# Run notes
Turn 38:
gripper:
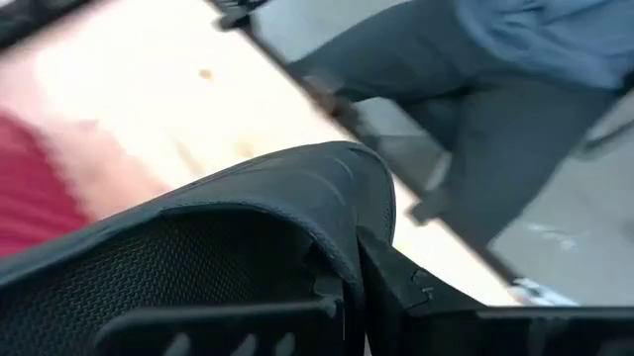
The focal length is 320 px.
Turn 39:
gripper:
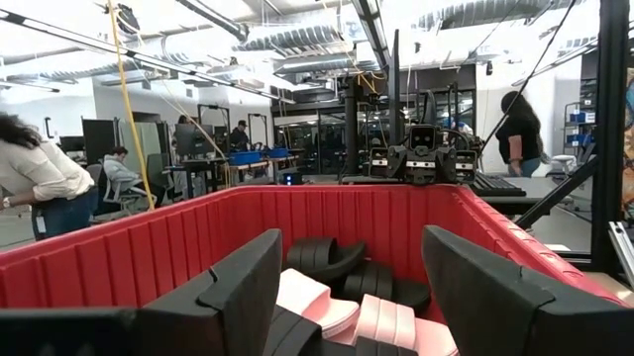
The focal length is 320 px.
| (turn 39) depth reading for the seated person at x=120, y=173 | 444.7 centimeters |
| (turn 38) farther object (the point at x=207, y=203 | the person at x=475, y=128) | the person at x=475, y=128 |
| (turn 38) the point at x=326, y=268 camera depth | 7.4 centimeters |
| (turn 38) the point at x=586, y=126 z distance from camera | 62.6 centimeters |
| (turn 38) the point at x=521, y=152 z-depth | 56.8 centimeters |
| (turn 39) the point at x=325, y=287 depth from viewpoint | 44.9 centimeters |
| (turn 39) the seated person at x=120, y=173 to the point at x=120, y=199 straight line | 37.3 centimeters |
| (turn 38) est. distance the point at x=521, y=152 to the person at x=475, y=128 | 9.0 centimeters |
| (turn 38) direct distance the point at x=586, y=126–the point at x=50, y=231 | 85.7 centimeters |
